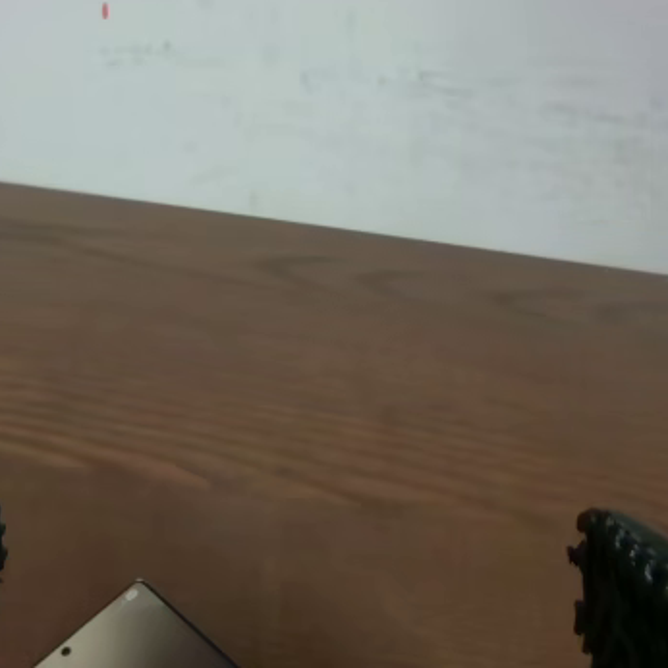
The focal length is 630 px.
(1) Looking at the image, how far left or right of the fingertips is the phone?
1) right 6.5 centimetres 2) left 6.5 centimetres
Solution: 2
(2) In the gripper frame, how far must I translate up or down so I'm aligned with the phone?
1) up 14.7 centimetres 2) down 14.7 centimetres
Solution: 2
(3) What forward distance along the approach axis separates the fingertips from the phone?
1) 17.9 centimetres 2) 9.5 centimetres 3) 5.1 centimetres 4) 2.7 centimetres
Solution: 2
